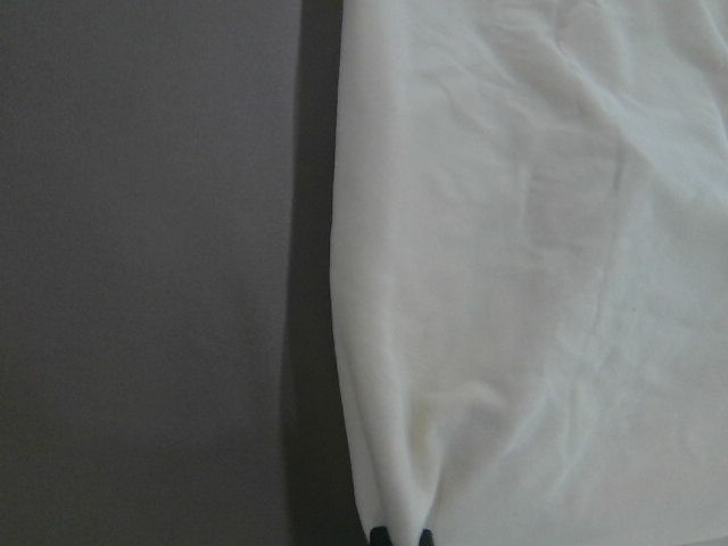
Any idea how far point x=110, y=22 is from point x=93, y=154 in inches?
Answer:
I'd say 1.5 inches.
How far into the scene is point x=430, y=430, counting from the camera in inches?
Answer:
Its depth is about 6.3 inches.
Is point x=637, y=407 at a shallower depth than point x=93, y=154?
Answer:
No.
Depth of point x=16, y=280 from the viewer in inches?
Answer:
Depth: 5.0 inches.
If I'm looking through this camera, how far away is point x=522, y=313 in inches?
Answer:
7.1 inches.
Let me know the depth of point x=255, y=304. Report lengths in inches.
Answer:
I'd estimate 5.9 inches.
